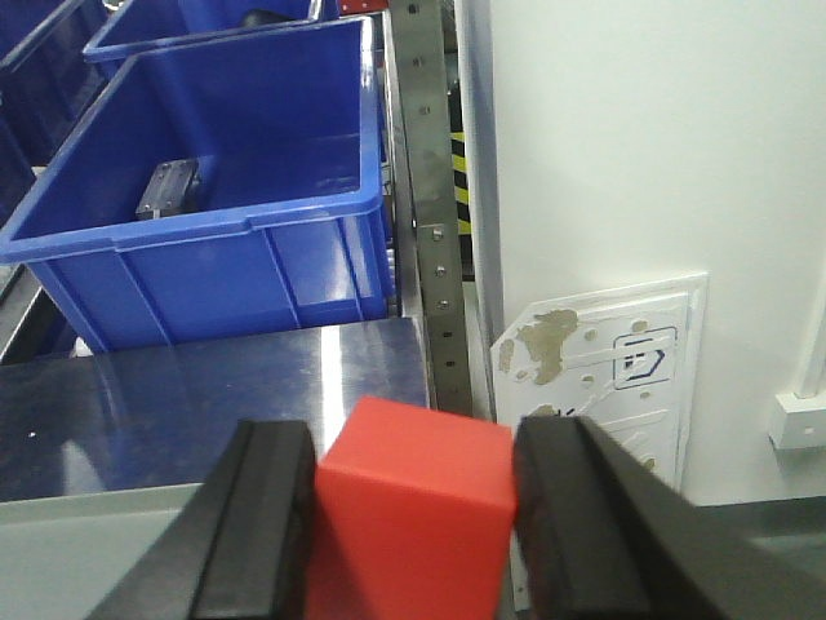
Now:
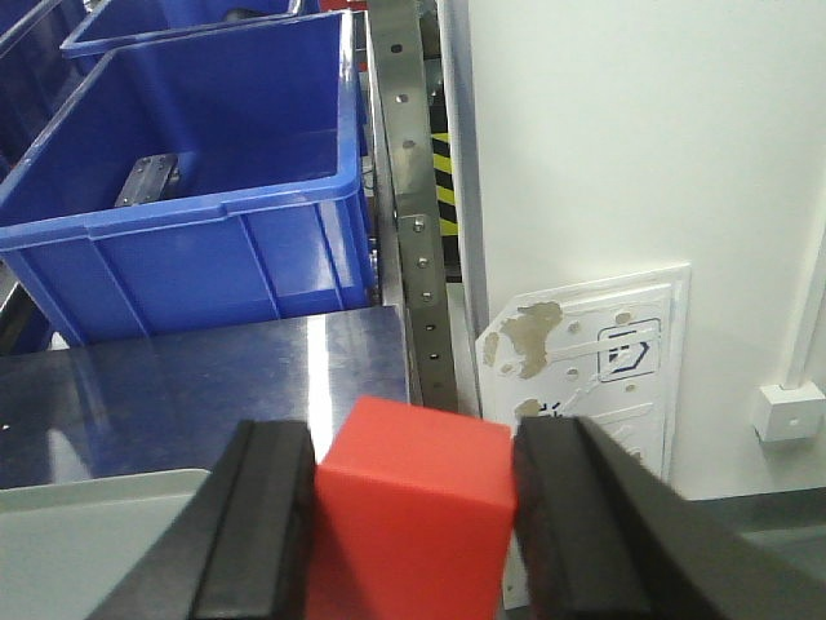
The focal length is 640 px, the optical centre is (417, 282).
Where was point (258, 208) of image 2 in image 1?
[282, 222]
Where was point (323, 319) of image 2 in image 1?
[343, 330]
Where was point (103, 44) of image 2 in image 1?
[125, 49]
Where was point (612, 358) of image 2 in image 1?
[627, 365]
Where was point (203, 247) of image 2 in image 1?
[226, 258]
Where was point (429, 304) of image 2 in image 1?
[446, 311]
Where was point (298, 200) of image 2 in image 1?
[321, 215]
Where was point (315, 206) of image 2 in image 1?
[338, 220]
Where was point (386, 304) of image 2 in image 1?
[405, 315]
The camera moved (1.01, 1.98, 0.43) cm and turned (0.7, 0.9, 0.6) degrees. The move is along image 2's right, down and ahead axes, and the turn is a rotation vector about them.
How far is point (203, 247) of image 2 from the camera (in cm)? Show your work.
Match in image 1: (226, 258)
Lens distortion: small
Without the rotation = (226, 258) rotated by (-0.7, -0.9, -0.6) degrees = (215, 268)
Parallax in y = 268 - 247 = 21 px
Pixels from centre = 268 - 282 = -14 px
Depth = (focal length * move down - pixels from centre * move ahead) / parallax = (640 * 1.98 - (-14) * 0.43) / 21 = (1267.2 - (-6.02)) / 21 = 1273.22 / 21 = 60.6 cm
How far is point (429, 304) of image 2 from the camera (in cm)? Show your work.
Match in image 1: (446, 311)
Lens distortion: small
Without the rotation = (446, 311) rotated by (-0.7, -0.9, -0.6) degrees = (436, 319)
Parallax in y = 319 - 304 = 15 px
Pixels from centre = 319 - 282 = 37 px
Depth = (focal length * move down - pixels from centre * move ahead) / parallax = (640 * 1.98 - 37 * 0.43) / 15 = (1267.2 - 15.91) / 15 = 1251.29 / 15 = 83.4 cm
